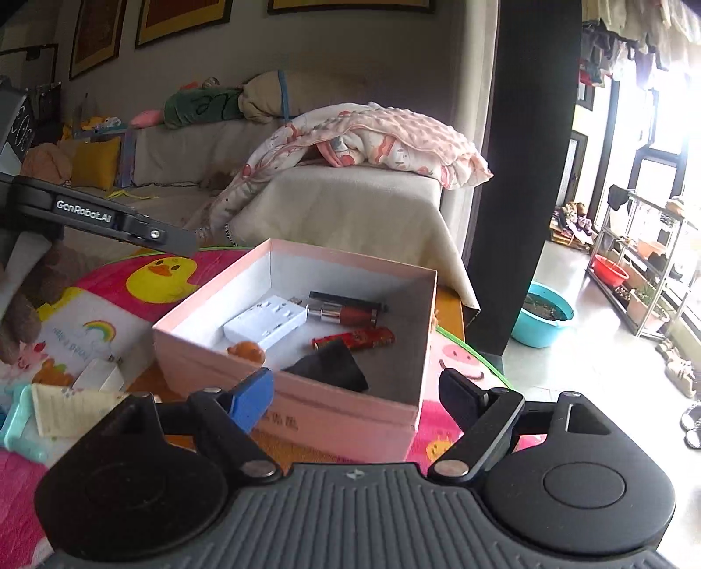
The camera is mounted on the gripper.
Which is the more distant of the white adapter at pixel (264,326) and the small white block at pixel (98,374)? Answer in a sentence.
Answer: Seen from the camera, of the white adapter at pixel (264,326) and the small white block at pixel (98,374) the further one is the white adapter.
distance from the small white block at pixel (98,374) to the open pink box at pixel (350,258)? Answer in a sentence.
Answer: The real-world distance between the small white block at pixel (98,374) and the open pink box at pixel (350,258) is approximately 28.1 centimetres.
How far is the spot at (165,192) from the bright duck-print mat at pixel (170,273)? Answer in a sentence.
Answer: Measured in 3D, the distance from the spot at (165,192) to the bright duck-print mat at pixel (170,273) is 83.3 centimetres.
i need the depth for the open pink box at pixel (350,258)
Answer in a sentence.
Answer: The z-distance from the camera to the open pink box at pixel (350,258) is 35.5 centimetres.
How far back from the lens is the bright duck-print mat at pixel (170,273)? Answer in a sentence.
Answer: The range from the camera to the bright duck-print mat at pixel (170,273) is 40.6 centimetres.
